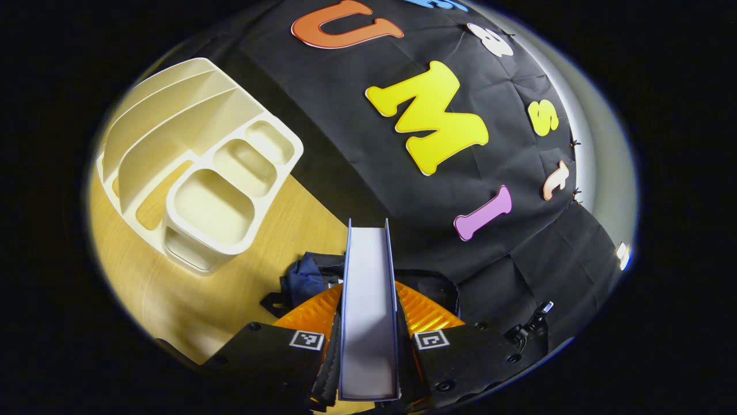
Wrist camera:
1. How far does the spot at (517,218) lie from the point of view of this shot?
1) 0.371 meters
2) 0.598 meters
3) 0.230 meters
2)
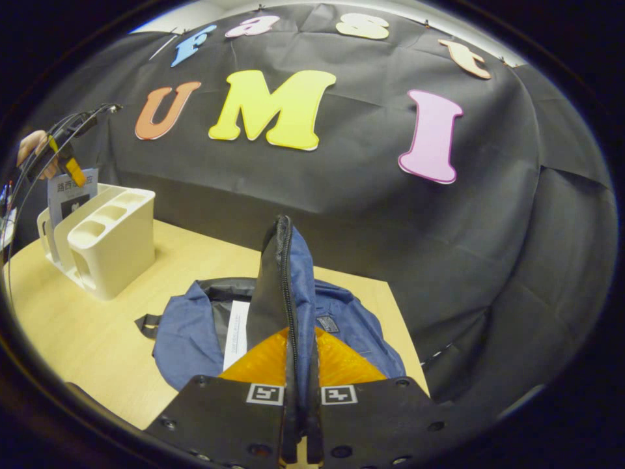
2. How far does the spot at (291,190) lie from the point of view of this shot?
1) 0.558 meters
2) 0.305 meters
1)
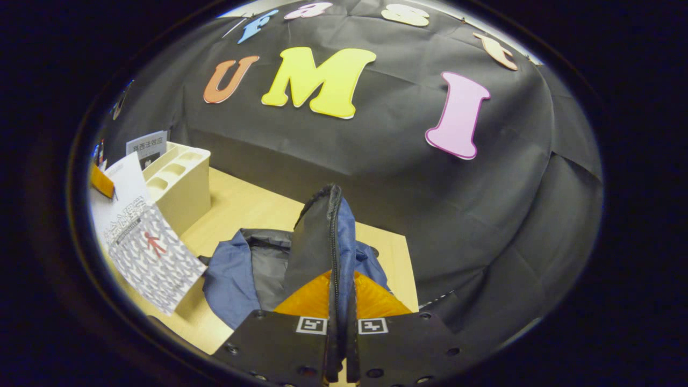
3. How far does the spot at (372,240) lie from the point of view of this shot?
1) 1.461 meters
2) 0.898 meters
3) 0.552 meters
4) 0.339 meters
3)
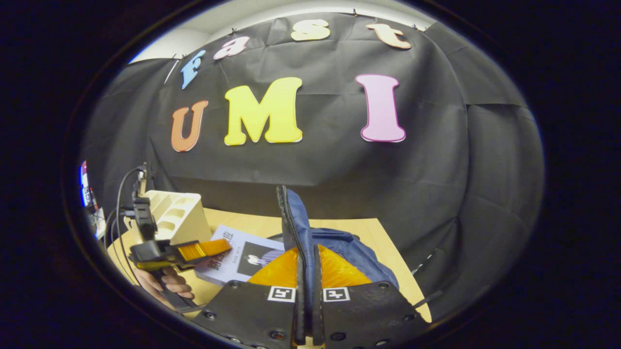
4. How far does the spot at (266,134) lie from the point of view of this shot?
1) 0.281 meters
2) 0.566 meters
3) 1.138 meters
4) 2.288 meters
2)
